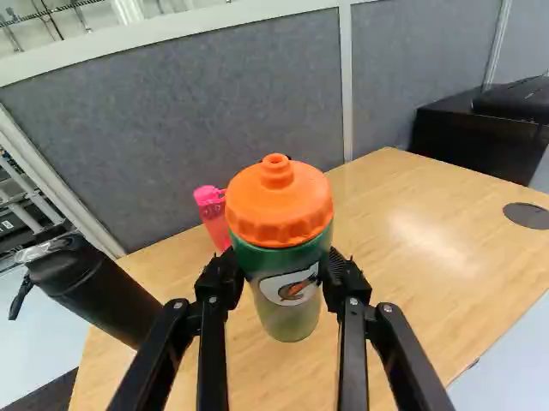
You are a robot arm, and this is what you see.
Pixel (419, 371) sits 8.7 cm from the camera.
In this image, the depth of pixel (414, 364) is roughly 9.0 cm.
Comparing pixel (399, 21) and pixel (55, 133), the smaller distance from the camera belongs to pixel (55, 133).
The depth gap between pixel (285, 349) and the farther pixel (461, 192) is 21.3 cm.
